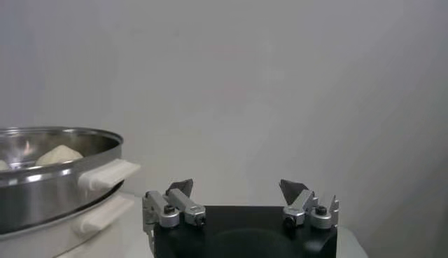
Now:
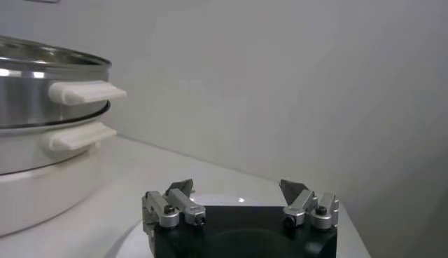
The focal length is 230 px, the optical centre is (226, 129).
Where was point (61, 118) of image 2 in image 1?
[87, 201]
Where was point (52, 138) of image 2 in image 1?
[83, 222]
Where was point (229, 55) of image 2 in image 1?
[224, 106]
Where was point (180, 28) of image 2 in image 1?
[176, 89]
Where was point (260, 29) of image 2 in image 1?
[248, 80]
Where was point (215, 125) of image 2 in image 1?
[221, 170]
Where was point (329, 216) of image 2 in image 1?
on the gripper
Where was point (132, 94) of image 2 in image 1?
[140, 152]
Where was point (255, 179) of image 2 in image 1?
hidden
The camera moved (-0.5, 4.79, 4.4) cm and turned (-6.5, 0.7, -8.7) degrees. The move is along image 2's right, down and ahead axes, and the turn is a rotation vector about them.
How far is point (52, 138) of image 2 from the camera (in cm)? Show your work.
Match in image 1: (83, 222)
Lens distortion: small
Corrected for the turn = (83, 222) rotated by (6.5, -0.7, 8.7) degrees = (74, 172)
Shift in y = 172 - 138 = 34 px
Pixels from centre = 172 - 129 = 43 px
Depth = (focal length * move down - pixels from centre * move ahead) / shift = (230 * 4.79 - 43 * 4.4) / 34 = (1101.7 - 189.2) / 34 = 912.5 / 34 = 26.8 cm
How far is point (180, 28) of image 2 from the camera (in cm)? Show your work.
Match in image 1: (176, 89)
Lens distortion: small
Corrected for the turn = (176, 89) rotated by (6.5, -0.7, 8.7) degrees = (180, 54)
Shift in y = 54 - 28 = 26 px
Pixels from centre = 54 - 129 = -75 px
Depth = (focal length * move down - pixels from centre * move ahead) / shift = (230 * 4.79 - (-75) * 4.4) / 26 = (1101.7 - (-330)) / 26 = 1431.7 / 26 = 55.1 cm
